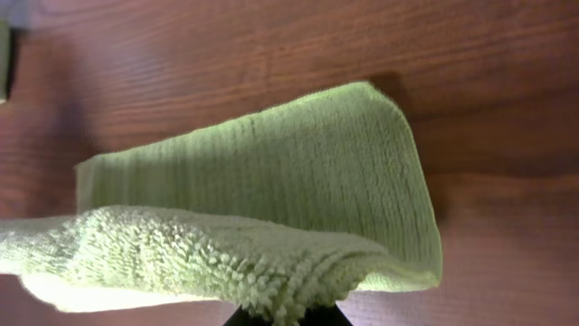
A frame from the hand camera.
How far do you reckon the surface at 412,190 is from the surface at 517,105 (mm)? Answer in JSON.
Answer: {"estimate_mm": 65}
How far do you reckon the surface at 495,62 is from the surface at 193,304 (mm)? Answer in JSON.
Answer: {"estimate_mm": 243}
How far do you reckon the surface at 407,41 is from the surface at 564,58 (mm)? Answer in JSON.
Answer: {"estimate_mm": 73}
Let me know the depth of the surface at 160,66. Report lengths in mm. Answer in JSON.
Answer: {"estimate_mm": 257}
